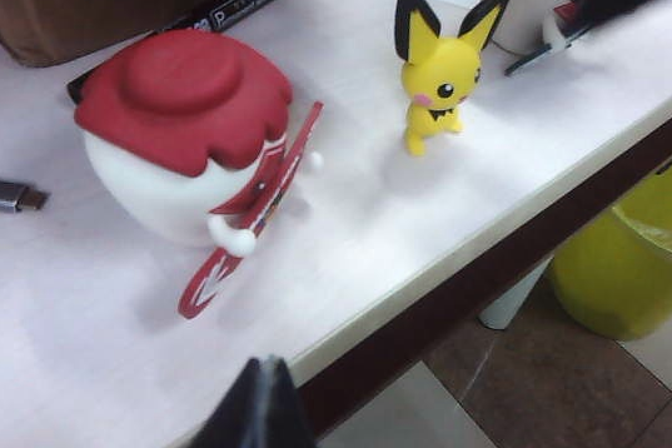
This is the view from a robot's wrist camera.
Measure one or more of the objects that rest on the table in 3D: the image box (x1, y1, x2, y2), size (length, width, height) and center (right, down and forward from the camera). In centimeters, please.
red and white figurine: [75, 30, 322, 318]; [6.2, 6.0, 7.4]; [-4.3, -1.8, 18.8] cm

